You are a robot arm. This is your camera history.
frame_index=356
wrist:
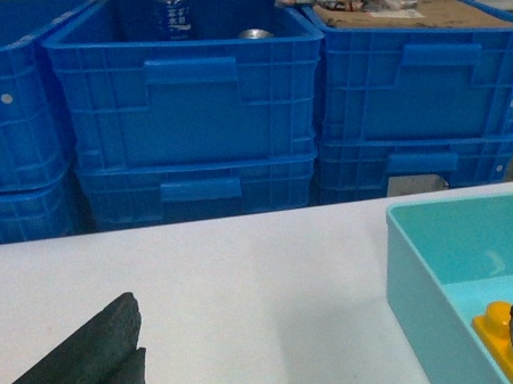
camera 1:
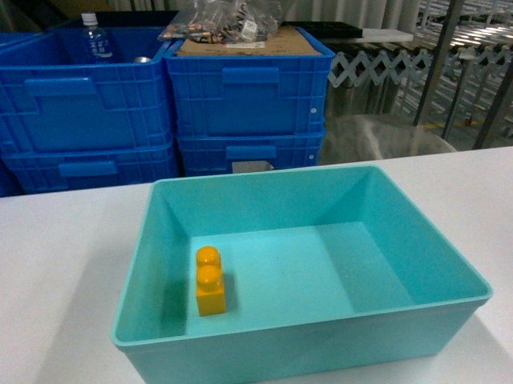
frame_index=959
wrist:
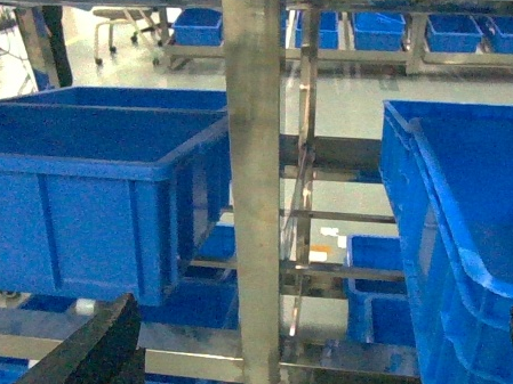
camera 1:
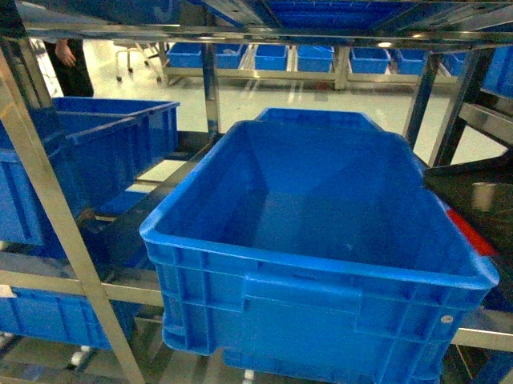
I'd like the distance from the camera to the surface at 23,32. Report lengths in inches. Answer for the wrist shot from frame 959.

About 44.1 inches

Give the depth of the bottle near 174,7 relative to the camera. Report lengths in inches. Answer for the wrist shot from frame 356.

About 32.1 inches

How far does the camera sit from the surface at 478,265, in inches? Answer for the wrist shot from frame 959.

About 11.7 inches

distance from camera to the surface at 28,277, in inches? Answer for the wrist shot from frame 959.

About 21.6 inches

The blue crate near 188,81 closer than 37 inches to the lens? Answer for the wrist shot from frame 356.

Yes

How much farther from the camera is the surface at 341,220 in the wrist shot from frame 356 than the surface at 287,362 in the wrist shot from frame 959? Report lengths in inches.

4.5 inches

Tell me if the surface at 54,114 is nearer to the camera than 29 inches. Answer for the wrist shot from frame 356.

Yes

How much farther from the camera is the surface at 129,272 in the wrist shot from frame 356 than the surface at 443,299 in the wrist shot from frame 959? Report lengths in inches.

6.2 inches

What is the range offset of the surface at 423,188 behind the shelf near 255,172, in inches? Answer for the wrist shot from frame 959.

About 5.5 inches

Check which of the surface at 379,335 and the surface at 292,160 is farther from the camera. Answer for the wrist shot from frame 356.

The surface at 292,160

